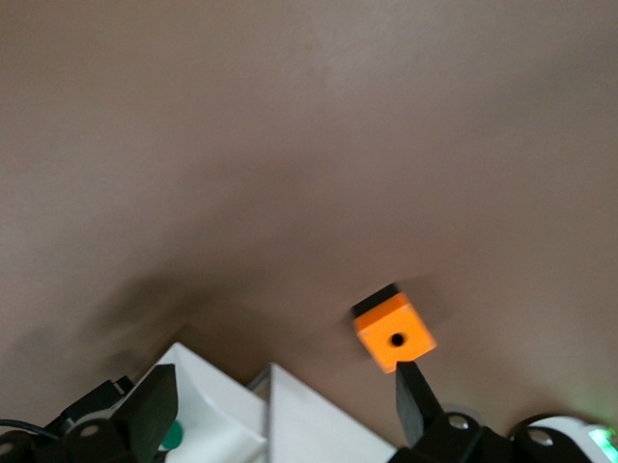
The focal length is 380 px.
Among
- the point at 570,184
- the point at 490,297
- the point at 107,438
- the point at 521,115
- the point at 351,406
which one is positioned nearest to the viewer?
the point at 107,438

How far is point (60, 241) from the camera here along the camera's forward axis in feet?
1.54

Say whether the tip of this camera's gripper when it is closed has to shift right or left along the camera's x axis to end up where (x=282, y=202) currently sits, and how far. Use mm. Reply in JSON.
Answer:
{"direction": "left", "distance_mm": 26}

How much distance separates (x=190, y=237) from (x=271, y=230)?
0.10 meters

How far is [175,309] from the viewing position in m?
0.51

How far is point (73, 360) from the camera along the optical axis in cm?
52.5

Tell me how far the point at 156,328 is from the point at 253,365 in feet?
0.48

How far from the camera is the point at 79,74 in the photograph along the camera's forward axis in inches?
16.22

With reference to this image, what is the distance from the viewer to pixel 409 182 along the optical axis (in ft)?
1.55

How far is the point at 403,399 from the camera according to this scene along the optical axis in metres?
0.14

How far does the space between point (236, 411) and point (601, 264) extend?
20.94 inches

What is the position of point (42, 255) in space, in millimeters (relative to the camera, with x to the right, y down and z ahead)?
(-344, 28, 474)

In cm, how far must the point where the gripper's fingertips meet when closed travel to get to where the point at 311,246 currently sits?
33.2

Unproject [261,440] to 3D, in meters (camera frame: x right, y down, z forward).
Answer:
(-0.056, 0.231, 0.412)

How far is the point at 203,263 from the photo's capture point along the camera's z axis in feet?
1.61

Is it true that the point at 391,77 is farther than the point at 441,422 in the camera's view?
Yes

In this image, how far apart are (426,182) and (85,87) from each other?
1.366 feet

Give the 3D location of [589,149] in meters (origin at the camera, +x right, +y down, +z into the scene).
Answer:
(0.355, -0.107, 0.472)

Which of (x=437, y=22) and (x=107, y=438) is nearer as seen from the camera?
(x=107, y=438)

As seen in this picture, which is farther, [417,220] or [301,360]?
[301,360]

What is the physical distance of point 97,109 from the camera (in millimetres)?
424

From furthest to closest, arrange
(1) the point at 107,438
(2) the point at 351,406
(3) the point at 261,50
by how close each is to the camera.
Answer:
(2) the point at 351,406, (3) the point at 261,50, (1) the point at 107,438

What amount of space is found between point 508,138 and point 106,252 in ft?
1.73

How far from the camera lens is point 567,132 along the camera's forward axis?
0.46 metres

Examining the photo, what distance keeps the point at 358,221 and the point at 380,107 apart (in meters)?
0.14

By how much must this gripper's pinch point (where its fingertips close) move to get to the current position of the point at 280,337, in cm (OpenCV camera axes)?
(-3.3, 8.9, 36.9)

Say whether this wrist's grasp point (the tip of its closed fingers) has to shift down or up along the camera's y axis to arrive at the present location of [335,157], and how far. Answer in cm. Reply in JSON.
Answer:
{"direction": "up", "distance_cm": 15.2}
